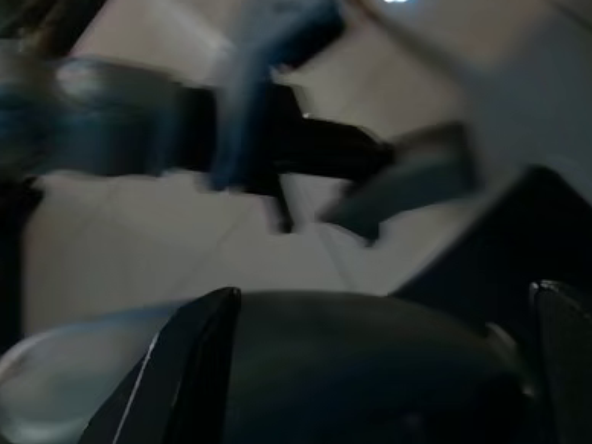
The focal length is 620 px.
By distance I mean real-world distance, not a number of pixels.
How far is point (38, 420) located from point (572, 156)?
0.833 meters

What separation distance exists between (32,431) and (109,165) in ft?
0.429

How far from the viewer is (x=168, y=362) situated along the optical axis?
0.282 feet

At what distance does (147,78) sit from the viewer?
304 millimetres

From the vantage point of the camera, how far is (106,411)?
0.263 feet

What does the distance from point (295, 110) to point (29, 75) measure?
125 mm

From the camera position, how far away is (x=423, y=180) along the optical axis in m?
0.319

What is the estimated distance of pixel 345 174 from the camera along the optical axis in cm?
33.4

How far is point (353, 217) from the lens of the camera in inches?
13.24

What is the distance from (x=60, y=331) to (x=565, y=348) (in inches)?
11.69

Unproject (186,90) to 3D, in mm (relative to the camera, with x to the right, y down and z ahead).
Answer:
(-55, -66, 309)

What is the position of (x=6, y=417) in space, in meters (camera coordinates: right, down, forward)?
(-0.140, 0.095, 0.305)

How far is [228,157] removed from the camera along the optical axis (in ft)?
1.012

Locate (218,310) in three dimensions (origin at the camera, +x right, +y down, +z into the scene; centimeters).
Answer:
(-1.2, 1.4, 9.9)

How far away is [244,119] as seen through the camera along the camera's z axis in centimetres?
29.7

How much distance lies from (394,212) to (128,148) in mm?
141

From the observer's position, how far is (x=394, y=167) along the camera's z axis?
1.078ft
